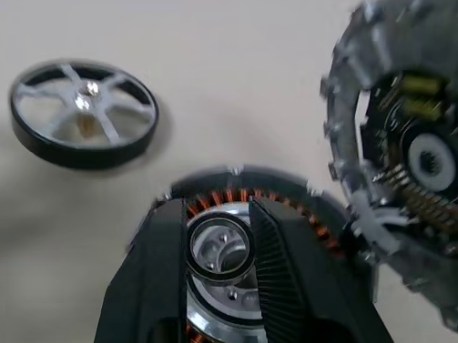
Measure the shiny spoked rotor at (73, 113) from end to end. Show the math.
Physical size ≈ 8.0 cm
Opposite edges: (11, 110), (158, 119)
Size in pixels = sqrt((158 - 11)^2 + (119 - 110)^2) = 147 px
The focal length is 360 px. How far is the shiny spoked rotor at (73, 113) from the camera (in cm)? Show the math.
Distance from the camera = focal length * physical size / size in pixels = 360 * 8.0 / 147 = 19.6 cm
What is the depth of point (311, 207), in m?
0.153
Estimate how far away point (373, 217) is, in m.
0.124
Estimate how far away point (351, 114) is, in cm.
12.4
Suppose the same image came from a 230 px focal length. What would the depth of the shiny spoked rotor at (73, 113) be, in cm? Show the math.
Distance from the camera = focal length * physical size / size in pixels = 230 * 8.0 / 147 = 12.5 cm
